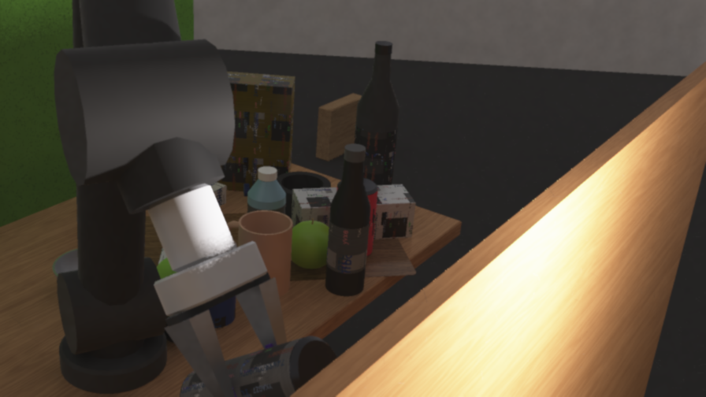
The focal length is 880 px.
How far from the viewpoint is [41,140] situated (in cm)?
158.2

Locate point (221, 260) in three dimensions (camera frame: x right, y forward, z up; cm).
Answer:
(-9.8, 65.7, -4.6)

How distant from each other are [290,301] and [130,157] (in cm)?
70.1

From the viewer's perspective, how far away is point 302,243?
1361mm

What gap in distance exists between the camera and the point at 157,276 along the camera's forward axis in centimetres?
109.3

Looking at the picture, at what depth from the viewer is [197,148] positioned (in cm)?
65.6

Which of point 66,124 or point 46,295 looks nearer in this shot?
point 66,124

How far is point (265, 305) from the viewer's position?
69.6 cm

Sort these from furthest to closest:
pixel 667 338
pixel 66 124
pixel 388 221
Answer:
1. pixel 667 338
2. pixel 388 221
3. pixel 66 124

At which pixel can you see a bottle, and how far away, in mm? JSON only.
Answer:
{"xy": [348, 228], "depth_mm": 1284}

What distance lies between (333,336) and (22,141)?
1.07 metres

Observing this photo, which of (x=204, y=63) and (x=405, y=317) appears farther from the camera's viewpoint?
(x=204, y=63)

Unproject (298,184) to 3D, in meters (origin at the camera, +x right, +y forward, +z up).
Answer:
(-0.101, 1.622, 0.025)

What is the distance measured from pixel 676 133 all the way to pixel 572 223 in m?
0.36

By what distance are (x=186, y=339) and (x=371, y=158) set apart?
95.9 cm

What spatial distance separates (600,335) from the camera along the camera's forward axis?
105.5 cm

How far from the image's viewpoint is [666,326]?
251.7 cm

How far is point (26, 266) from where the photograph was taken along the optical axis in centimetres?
134.7
